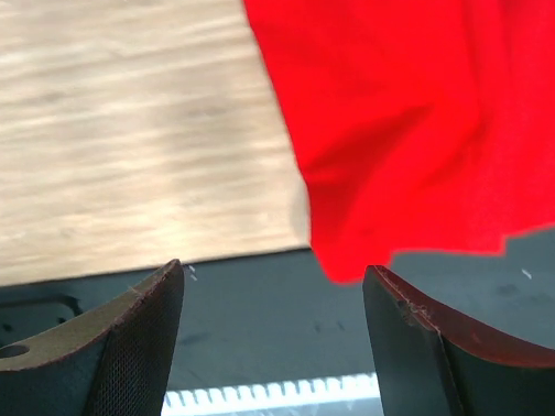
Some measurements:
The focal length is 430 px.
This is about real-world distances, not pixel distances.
Going straight from the spot at pixel (166, 18) to the spot at pixel (57, 28) covers 5.9 cm.
The camera is separated from the spot at pixel (166, 18) by 23.0 cm.
The spot at pixel (322, 269) lies at roughly 27.7 cm from the camera.
